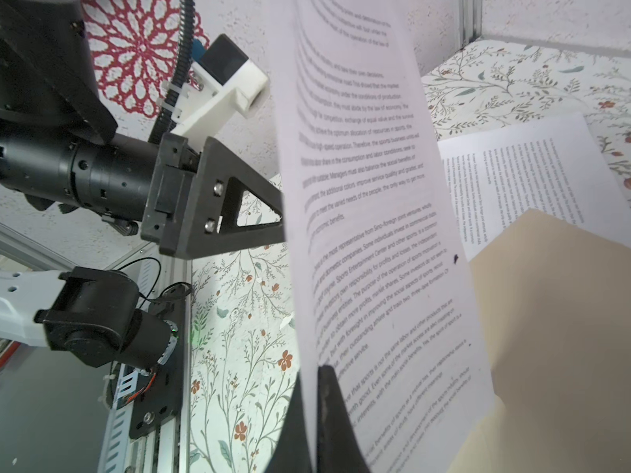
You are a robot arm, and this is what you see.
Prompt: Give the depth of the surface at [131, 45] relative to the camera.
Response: 42.7 centimetres

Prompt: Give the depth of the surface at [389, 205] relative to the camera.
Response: 12.2 centimetres

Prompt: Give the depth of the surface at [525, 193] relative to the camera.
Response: 29.8 centimetres

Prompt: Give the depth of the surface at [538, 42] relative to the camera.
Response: 46.1 centimetres

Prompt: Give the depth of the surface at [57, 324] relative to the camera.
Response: 27.5 centimetres

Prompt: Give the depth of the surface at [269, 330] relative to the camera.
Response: 34.1 centimetres

